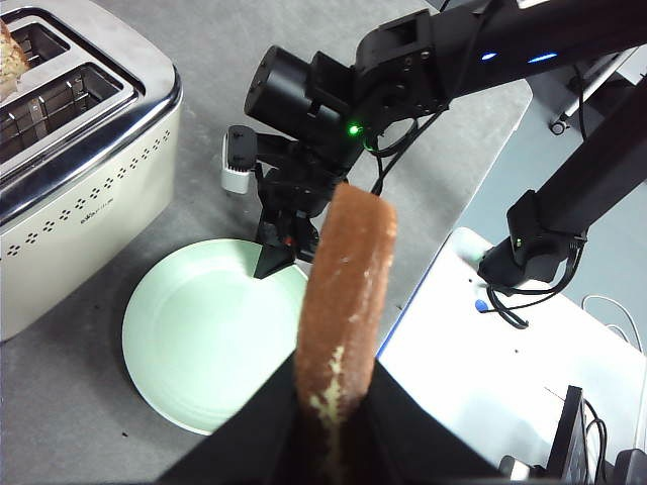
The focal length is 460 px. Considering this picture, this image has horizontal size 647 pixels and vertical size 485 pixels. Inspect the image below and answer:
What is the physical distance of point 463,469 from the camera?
0.068 metres

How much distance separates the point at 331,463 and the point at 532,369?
57.7cm

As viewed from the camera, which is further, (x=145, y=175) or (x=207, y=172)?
(x=207, y=172)

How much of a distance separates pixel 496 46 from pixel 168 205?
381 millimetres

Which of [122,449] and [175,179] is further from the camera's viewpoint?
[175,179]

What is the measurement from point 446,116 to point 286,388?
76.3 centimetres

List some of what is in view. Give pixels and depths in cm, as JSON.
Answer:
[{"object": "bread", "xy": [346, 263], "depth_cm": 8.4}, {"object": "white stand", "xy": [475, 333], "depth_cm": 58.3}]

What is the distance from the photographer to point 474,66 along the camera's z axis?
32.4 cm

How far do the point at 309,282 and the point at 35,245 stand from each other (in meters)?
0.312

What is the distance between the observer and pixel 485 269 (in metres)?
0.627

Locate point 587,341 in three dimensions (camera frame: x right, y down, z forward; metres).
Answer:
(0.356, 0.136, 0.641)

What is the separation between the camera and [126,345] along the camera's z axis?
0.420m

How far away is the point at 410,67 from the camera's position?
330mm

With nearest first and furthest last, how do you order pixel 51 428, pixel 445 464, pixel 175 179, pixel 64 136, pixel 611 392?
pixel 445 464, pixel 64 136, pixel 51 428, pixel 175 179, pixel 611 392

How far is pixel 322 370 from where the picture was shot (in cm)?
8.2

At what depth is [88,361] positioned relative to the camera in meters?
0.425

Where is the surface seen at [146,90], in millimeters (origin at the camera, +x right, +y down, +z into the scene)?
(-145, -120, 363)

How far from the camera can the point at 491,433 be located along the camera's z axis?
52.4cm
